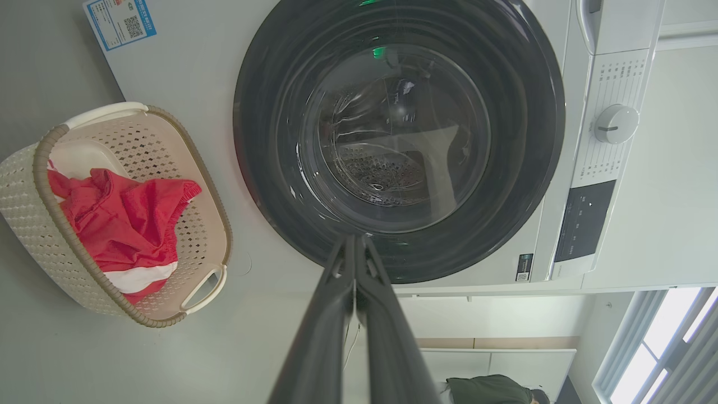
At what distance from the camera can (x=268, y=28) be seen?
33.6 centimetres

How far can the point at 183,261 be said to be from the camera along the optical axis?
45.8 centimetres

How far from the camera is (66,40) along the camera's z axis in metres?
0.381

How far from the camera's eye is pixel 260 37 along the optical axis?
0.340 meters

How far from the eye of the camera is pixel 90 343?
0.377 metres

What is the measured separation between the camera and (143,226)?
363 millimetres

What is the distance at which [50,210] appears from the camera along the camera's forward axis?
23.2cm

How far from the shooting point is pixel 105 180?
0.341 m

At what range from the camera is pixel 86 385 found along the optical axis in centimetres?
36.3
